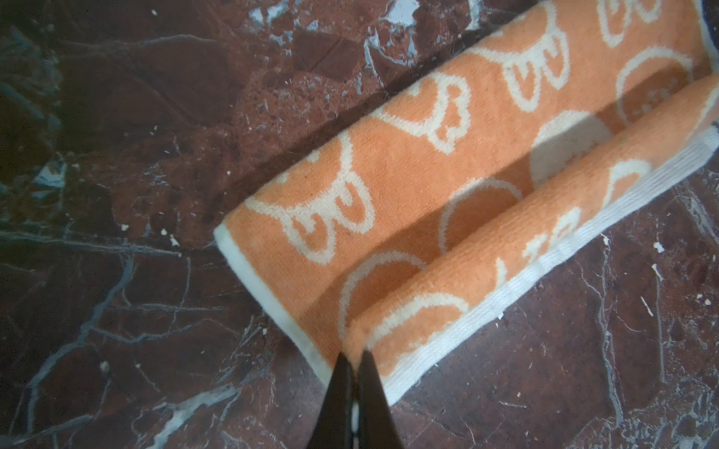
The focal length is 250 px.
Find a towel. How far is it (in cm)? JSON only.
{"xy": [388, 245], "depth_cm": 11.7}
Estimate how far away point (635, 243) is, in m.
0.156
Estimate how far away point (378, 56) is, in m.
0.126
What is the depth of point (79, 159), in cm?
10.7
